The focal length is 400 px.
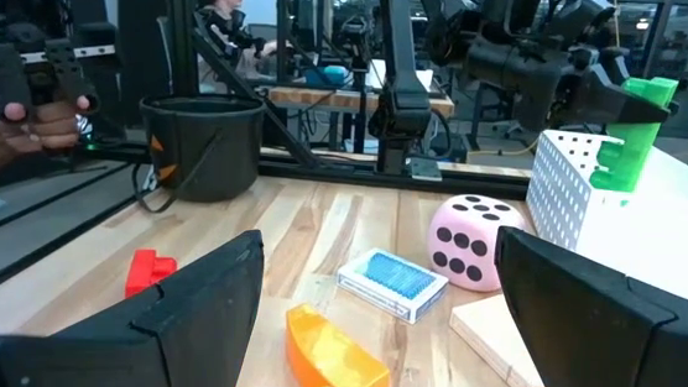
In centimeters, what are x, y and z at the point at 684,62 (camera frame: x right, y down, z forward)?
(350.6, -134.8, 402.7)

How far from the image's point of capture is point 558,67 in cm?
33.9

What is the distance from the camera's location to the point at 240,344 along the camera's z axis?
3.53 inches

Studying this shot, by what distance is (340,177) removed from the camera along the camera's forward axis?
2.280 feet

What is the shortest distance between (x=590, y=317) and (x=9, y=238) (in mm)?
587

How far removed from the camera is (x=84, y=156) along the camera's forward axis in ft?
2.438

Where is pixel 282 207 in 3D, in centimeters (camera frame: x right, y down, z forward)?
(-8.9, 1.9, 59.3)

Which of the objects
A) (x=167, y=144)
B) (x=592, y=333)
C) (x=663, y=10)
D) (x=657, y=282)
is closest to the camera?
(x=592, y=333)

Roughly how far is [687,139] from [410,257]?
5225 mm

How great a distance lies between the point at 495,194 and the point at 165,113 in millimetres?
513

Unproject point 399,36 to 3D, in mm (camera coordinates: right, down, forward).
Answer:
(86, -245, 622)

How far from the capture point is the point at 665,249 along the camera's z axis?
36.0cm

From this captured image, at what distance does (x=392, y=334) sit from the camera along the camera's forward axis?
352 millimetres

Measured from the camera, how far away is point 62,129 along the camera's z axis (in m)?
0.413

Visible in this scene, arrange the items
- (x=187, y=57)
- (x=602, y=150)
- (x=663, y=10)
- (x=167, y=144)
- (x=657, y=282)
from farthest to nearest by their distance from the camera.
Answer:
(x=663, y=10)
(x=187, y=57)
(x=167, y=144)
(x=602, y=150)
(x=657, y=282)

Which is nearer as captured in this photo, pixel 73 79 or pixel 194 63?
pixel 73 79

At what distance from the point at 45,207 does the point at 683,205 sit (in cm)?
73.8

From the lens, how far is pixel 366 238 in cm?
51.7

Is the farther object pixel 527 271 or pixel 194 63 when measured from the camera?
pixel 194 63

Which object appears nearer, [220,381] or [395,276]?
[220,381]

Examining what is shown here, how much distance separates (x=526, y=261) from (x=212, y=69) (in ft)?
2.188

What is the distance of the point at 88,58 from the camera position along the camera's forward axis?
400 millimetres

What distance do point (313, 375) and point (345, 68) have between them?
5.709 ft
